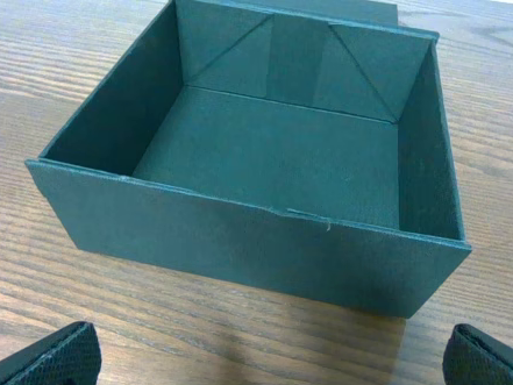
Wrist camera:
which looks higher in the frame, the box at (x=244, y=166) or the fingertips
the box at (x=244, y=166)
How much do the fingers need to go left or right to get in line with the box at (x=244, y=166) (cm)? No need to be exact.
2 cm to the left
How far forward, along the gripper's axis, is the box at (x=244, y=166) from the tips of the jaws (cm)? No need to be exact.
20 cm
